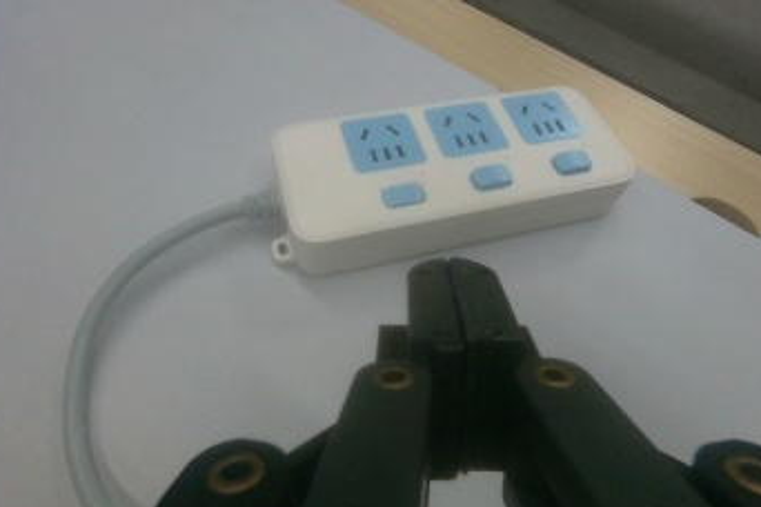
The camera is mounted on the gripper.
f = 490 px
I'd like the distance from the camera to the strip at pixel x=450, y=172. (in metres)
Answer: 0.222 m
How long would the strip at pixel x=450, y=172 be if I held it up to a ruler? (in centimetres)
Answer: 16.7 cm
